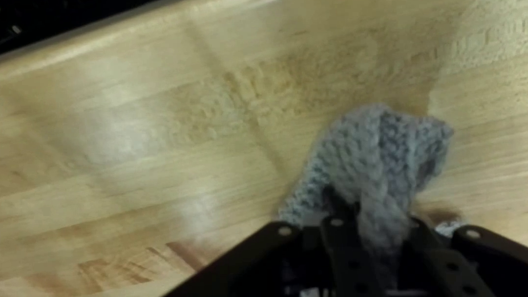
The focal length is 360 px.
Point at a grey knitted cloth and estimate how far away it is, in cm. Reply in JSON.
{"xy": [359, 149], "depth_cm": 13.3}
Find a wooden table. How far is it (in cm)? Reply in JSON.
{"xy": [138, 163], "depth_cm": 16.2}
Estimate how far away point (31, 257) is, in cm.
19.8
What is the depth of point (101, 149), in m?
0.16
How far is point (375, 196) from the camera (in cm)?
12.5
